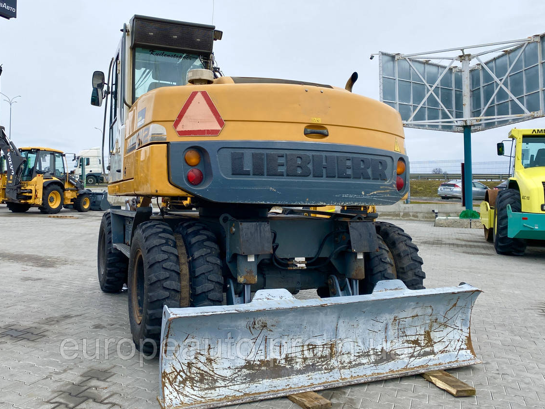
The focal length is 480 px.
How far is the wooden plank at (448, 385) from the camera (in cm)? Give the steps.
Endpoints: (428, 372), (471, 396)
Physical span ≈ 31.8 cm
Span in pixels = √((471 - 428)² + (396 - 372)²) = 49 px
Distance from the camera = focal length × physical span / span in pixels = 480 × 31.8 / 49 = 311.5 cm
